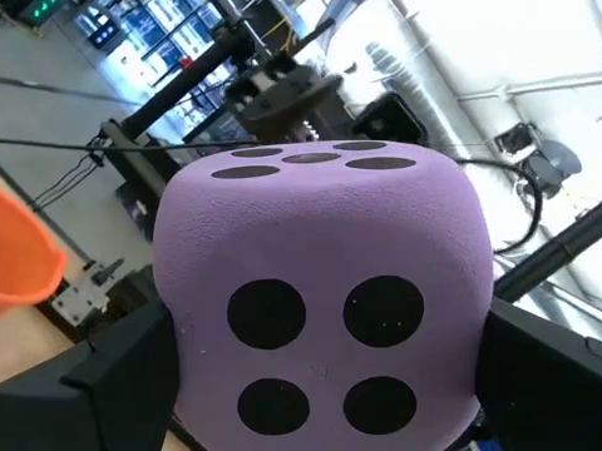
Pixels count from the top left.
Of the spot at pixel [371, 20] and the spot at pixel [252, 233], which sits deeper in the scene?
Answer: The spot at pixel [371, 20]
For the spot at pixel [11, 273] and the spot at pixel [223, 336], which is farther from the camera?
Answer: The spot at pixel [11, 273]
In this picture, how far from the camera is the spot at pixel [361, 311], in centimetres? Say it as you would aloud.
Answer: Eight centimetres
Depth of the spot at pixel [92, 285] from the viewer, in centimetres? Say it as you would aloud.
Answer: Sixty-seven centimetres
